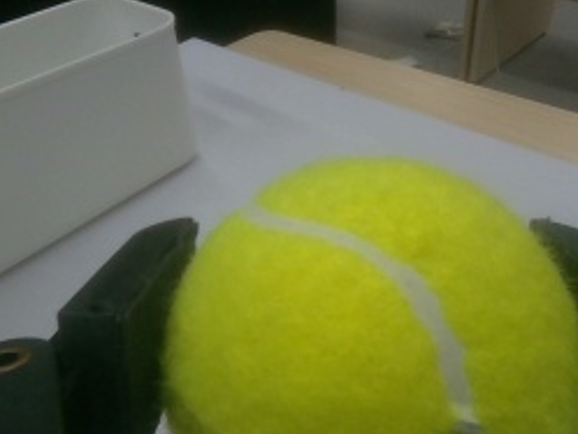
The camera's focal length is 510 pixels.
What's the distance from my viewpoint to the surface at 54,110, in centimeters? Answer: About 26.3 cm from the camera.
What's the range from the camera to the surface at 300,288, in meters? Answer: The camera is 0.067 m from the surface at 300,288.
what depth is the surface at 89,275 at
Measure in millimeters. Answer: I'd estimate 278 mm.
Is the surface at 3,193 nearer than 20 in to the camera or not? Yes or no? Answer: Yes
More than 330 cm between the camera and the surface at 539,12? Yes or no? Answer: No
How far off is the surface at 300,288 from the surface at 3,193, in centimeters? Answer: Roughly 24.6 cm in a straight line.
